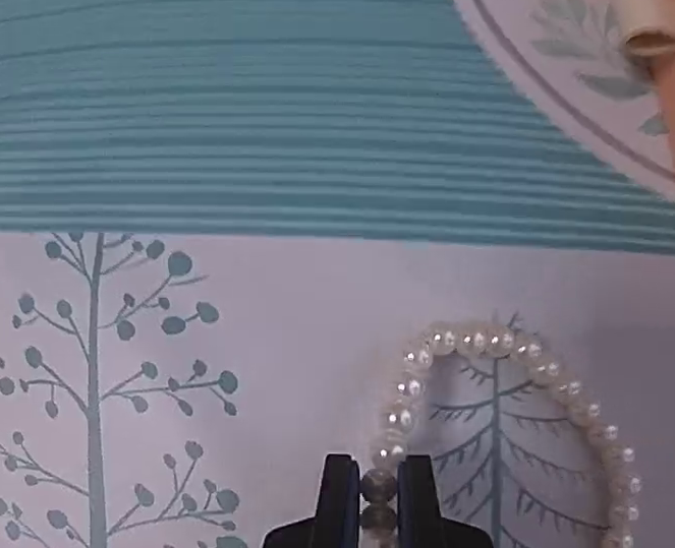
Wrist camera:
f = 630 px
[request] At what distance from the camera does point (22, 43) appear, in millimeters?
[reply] Close to 180 mm.
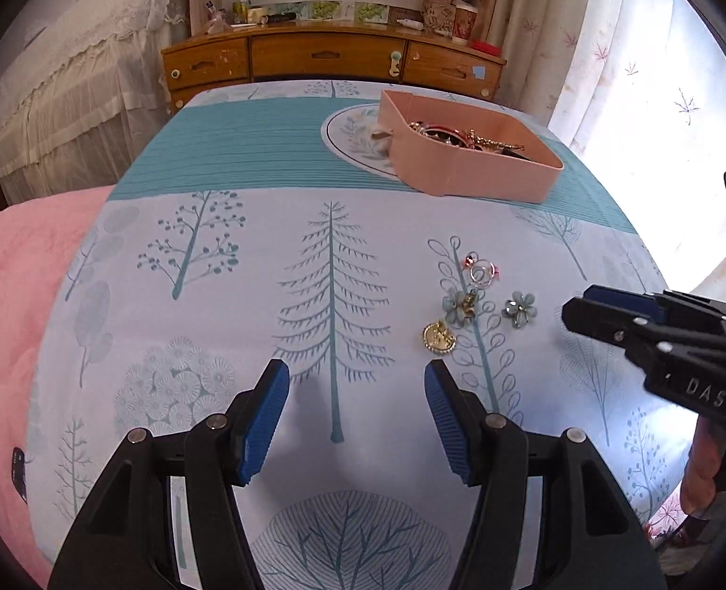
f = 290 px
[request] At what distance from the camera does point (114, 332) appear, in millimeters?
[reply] Close to 133 mm.
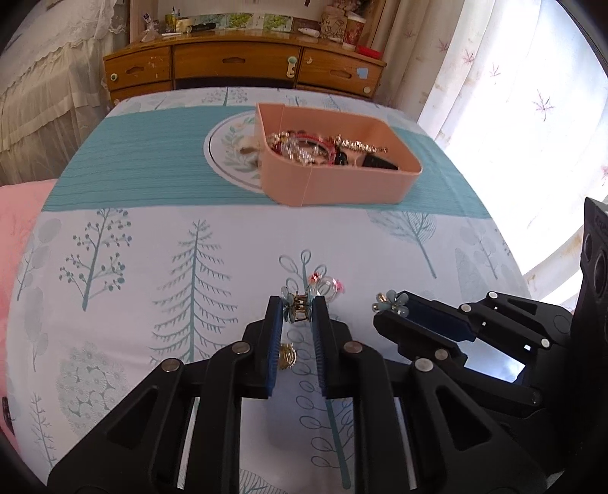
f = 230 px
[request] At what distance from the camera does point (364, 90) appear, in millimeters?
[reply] Close to 806 mm.
